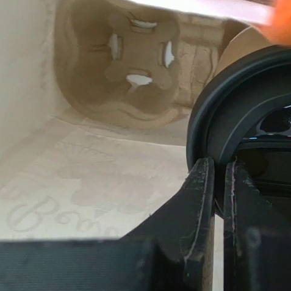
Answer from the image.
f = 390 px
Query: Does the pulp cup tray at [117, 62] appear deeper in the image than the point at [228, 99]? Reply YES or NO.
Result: YES.
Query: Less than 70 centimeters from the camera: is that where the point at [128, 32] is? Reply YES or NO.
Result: YES.
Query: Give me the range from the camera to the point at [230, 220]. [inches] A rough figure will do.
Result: Approx. 3 inches.
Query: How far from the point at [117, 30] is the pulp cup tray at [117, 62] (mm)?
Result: Approx. 25 millimeters.
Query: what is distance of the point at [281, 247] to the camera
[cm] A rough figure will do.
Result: Approx. 3 centimeters.
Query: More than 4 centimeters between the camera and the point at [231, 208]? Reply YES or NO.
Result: YES.
